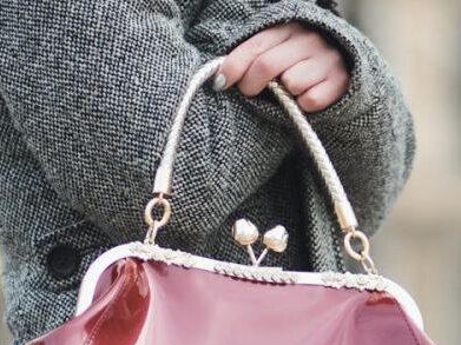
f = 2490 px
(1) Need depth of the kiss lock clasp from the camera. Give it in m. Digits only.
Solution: 1.61
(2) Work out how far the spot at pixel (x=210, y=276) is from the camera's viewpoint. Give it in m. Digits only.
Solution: 1.58
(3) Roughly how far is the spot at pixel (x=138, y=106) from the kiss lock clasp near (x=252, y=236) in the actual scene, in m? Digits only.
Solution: 0.11
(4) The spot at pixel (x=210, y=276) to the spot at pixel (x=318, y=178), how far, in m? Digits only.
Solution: 0.15
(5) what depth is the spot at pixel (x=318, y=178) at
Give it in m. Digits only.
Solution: 1.69
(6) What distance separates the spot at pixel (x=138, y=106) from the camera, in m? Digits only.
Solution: 1.61
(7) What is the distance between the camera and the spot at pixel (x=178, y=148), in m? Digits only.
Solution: 1.62
